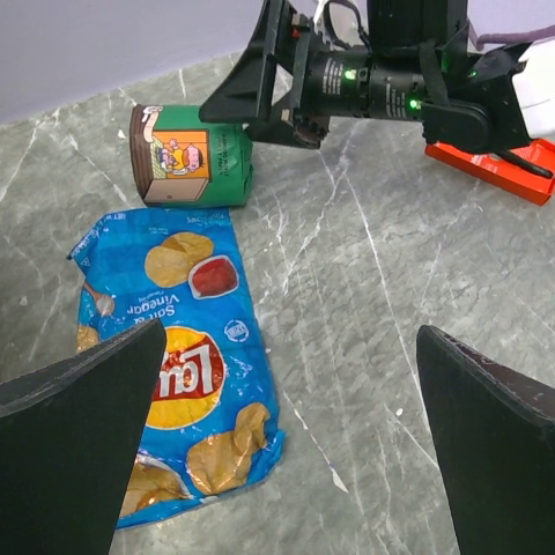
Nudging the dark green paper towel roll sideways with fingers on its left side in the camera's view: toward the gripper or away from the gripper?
toward the gripper

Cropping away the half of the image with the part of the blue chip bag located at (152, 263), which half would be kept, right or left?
right

